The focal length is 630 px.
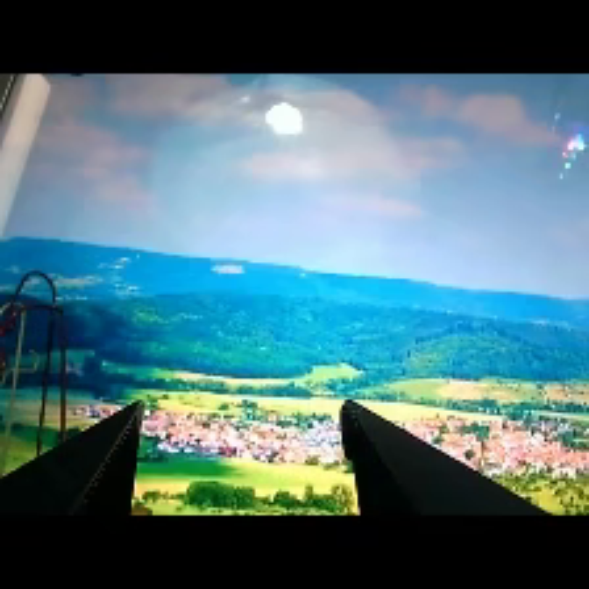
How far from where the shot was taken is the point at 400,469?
0.113 meters

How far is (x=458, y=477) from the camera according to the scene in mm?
106

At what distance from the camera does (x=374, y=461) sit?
0.126m

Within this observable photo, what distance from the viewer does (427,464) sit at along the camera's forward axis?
112 mm

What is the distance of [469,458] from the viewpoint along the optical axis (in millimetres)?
388
